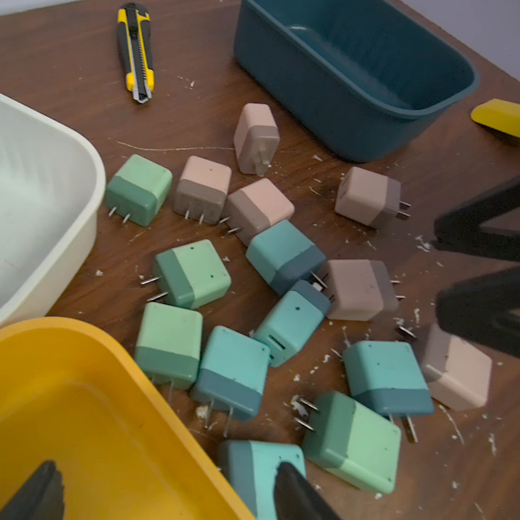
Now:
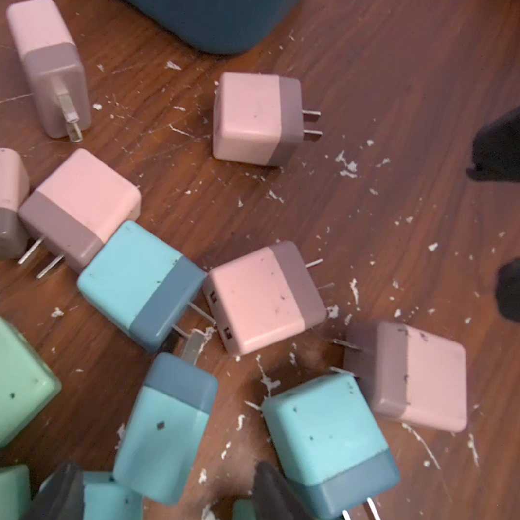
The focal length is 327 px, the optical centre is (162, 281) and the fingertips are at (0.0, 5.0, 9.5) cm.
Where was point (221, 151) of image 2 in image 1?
[341, 207]
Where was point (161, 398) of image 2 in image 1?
[299, 296]
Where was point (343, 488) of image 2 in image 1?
[394, 398]
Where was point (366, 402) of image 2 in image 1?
[417, 361]
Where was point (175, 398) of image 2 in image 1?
[307, 300]
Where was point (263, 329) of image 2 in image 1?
[356, 298]
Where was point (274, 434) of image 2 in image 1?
[349, 367]
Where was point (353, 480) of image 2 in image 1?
[401, 398]
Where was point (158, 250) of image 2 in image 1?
[302, 237]
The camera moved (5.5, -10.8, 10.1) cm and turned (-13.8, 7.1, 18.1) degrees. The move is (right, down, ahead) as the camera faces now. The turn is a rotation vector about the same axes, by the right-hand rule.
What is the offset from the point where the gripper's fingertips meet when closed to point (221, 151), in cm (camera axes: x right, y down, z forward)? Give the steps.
Same point in image 1: (341, 207)
Lens distortion: small
Without the rotation = (341, 207) rotated by (13.8, -7.1, -18.1) degrees = (262, 75)
Disparity in y = 75 - 151 = -76 px
Pixels from centre = 75 - 281 = -206 px
Depth = (focal length * move down - pixels from centre * move ahead) / disparity = (327 * (-10.8) - (-206) * 10.1) / (-76) = (-3531.6 - (-2080.6)) / (-76) = -1451 / (-76) = 19.1 cm
Right of the camera: about 3.4 cm
Down from the camera: about -7.1 cm
Offset = (right, down, depth) - fingertips = (3.4, -7.1, 19.1) - (0.0, 5.0, 9.5) = (3.4, -12.1, 9.6) cm
Is that point where the fingertips would close? no
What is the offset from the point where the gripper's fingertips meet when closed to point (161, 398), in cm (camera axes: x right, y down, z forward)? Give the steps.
Same point in image 1: (299, 296)
Lens distortion: small
Without the rotation = (299, 296) rotated by (13.8, -7.1, -18.1) degrees = (243, 182)
Disparity in y = 182 - 398 = -216 px
Pixels from centre = 182 - 281 = -99 px
Depth = (focal length * move down - pixels from centre * move ahead) / disparity = (327 * (-10.8) - (-99) * 10.1) / (-216) = (-3531.6 - (-999.9)) / (-216) = -2531.7 / (-216) = 11.7 cm
Right of the camera: about 0.0 cm
Down from the camera: about 3.9 cm
Offset = (right, down, depth) - fingertips = (0.0, 3.9, 11.7) - (0.0, 5.0, 9.5) = (0.0, -1.1, 2.2) cm
Is that point where the fingertips would close? no
